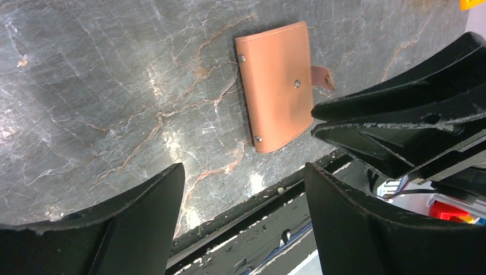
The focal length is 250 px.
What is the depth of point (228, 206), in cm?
24.8
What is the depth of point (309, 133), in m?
0.293
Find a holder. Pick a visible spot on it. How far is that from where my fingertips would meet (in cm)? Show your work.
Where the fingertips would meet: at (243, 169), depth ~ 14.9 cm
Holder: at (278, 86), depth ~ 22.0 cm
Ahead = object depth - fingertip depth = 22.0 - 14.9 = 7.1 cm
Right of the fingertips ~ 3.0 cm
Down from the fingertips ~ -6.5 cm
Straight-line distance = sqrt(ahead**2 + right**2 + down**2) = sqrt(7.1**2 + 3.0**2 + (-6.5)**2) = 10.1 cm
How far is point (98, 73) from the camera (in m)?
0.154
